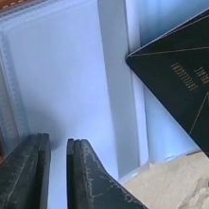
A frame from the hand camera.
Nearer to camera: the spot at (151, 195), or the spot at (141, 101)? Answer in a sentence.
Checking the spot at (151, 195) against the spot at (141, 101), the one with less depth is the spot at (141, 101).
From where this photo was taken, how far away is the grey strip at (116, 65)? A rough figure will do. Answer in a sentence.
The grey strip at (116, 65) sits 159 millimeters from the camera.
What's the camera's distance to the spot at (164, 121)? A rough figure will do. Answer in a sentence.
The picture puts the spot at (164, 121) at a depth of 190 millimeters.
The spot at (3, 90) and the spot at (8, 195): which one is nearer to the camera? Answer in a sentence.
Between the spot at (3, 90) and the spot at (8, 195), the one closer to the camera is the spot at (8, 195).
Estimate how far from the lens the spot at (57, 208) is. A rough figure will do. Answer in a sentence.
The camera depth at the spot at (57, 208) is 173 millimeters.
